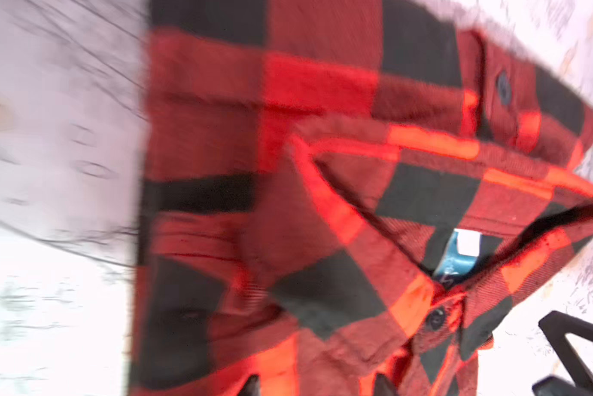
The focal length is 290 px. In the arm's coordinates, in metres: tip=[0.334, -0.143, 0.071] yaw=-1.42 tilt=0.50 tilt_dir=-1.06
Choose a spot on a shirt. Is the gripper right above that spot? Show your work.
Shirt: pixel (280, 36)
Going straight down, the gripper lands at: (277, 322)
Error right in the image ≈ 0.007 m
Error up in the image ≈ 0.105 m
Image right, in the arm's axes = (cos(yaw), sin(yaw)) = (cos(-1.42), sin(-1.42)) = (0.150, -0.989)
Image up, in the arm's axes = (-sin(yaw), cos(yaw)) = (0.989, 0.150)
Move = error right × image right + error up × image up = 0.007 × (0.150, -0.989) + 0.105 × (0.989, 0.150) = (0.105, 0.009) m
Target = tip + move = (0.334, -0.143) + (0.105, 0.009) = (0.439, -0.134) m
Distance to move = √(0.105² + 0.009²) = 0.105 m
Lined up (within 0.02 m)? 0.105 ≥ 0.02, so no
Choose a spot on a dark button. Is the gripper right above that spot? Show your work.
Dark button: pixel (503, 85)
Going straight down, the gripper lands at: (277, 322)
Error right in the image ≈ 0.136 m
Error up in the image ≈ 0.097 m
Image right, in the arm's axes = (cos(yaw), sin(yaw)) = (cos(-1.42), sin(-1.42)) = (0.150, -0.989)
Image up, in the arm's axes = (-sin(yaw), cos(yaw)) = (0.989, 0.150)
Move = error right × image right + error up × image up = 0.136 × (0.150, -0.989) + 0.097 × (0.989, 0.150) = (0.116, -0.120) m
Target = tip + move = (0.334, -0.143) + (0.116, -0.120) = (0.450, -0.263) m
Distance to move = √(0.116² + (-0.120)²) = 0.167 m
Lined up (within 0.02 m)? 0.167 ≥ 0.02, so no
